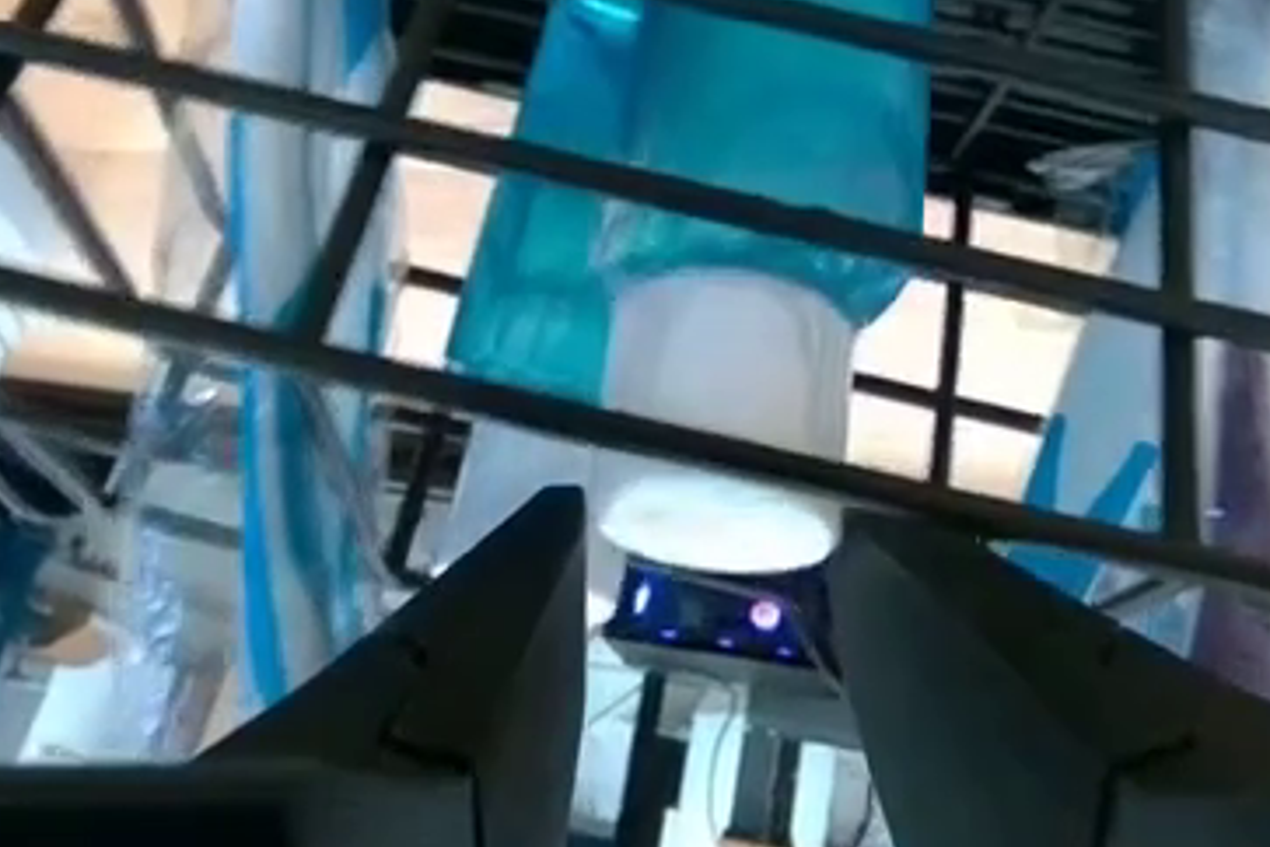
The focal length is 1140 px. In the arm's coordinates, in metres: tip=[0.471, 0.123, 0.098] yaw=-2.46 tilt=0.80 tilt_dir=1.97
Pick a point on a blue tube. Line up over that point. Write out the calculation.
Blue tube: pixel (673, 141)
Spot straight below the gripper: (701, 524)
Gap right in the image ≈ -0.012 m
Gap up in the image ≈ 0.015 m
Image right, in the arm's axes = (cos(yaw), sin(yaw)) = (cos(-2.46), sin(-2.46)) = (-0.777, -0.630)
Image up, in the arm's axes = (-sin(yaw), cos(yaw)) = (0.630, -0.777)
Move = gap right · image right + gap up · image up = -0.012 · (-0.777, -0.630) + 0.015 · (0.630, -0.777) = (0.019, -0.004) m
Target = tip + move = (0.471, 0.123) + (0.019, -0.004) = (0.490, 0.119) m
Distance to move = √(0.019² + (-0.004)²) = 0.019 m
Lined up to begin with (within 0.02 m)? 0.019 < 0.02, so yes
